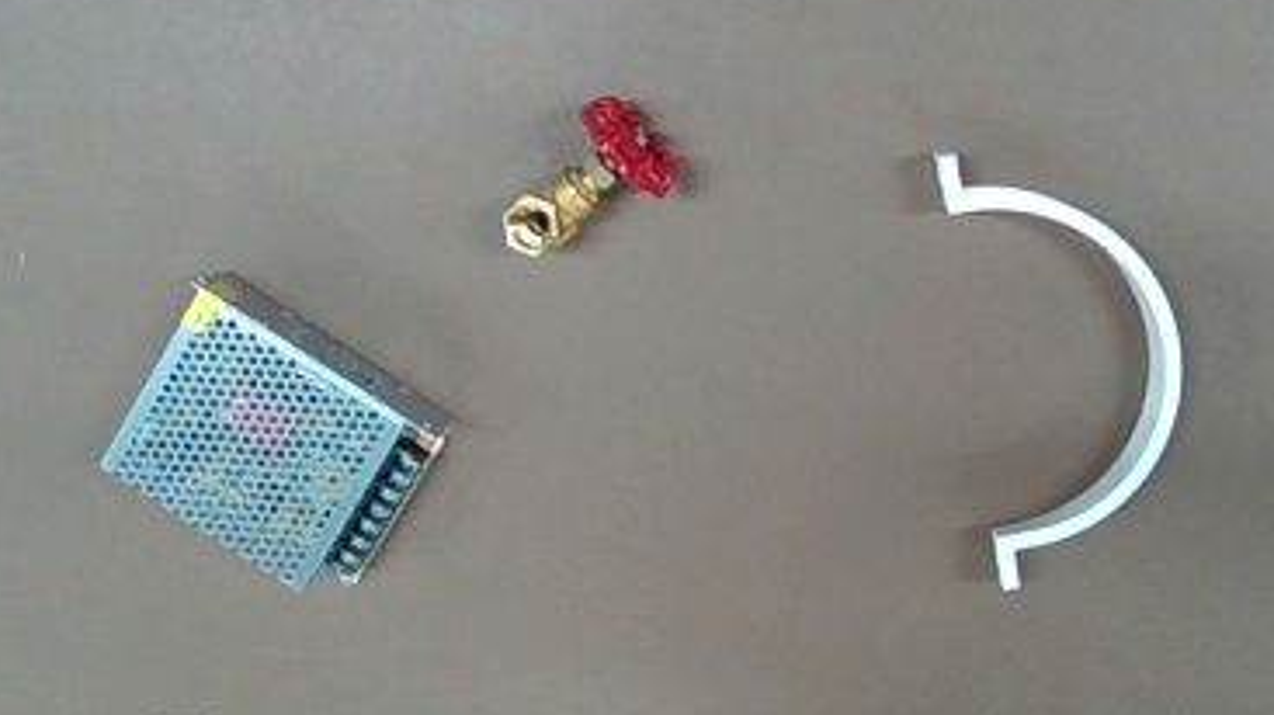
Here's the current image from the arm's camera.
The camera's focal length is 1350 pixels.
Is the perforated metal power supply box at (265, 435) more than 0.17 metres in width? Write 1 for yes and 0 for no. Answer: 0
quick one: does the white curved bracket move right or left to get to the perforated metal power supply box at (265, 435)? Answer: left
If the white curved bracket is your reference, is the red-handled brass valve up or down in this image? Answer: up
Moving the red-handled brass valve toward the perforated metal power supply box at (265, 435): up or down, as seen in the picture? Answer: down
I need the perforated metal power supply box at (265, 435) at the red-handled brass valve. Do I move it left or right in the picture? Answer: right
